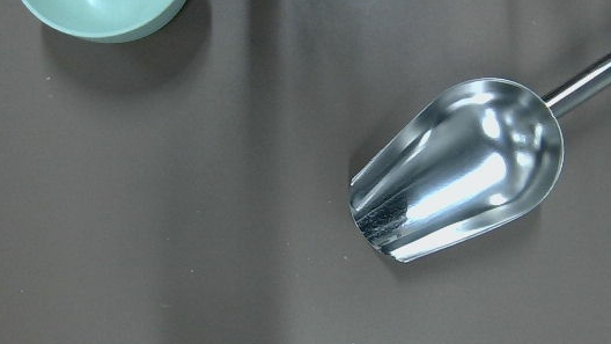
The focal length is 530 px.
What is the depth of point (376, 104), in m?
0.41
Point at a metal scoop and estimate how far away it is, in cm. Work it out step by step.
Location: (475, 162)
Opposite edges: (494, 79), (543, 198)
Span in pixels = √((543 - 494)² + (198 - 79)²) = 129 px
Real span ≈ 8.7 cm
Depth = focal length × real span / span in pixels = 530 × 8.7 / 129 = 35.7 cm
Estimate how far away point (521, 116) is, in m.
0.36
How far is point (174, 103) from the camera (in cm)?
41.4
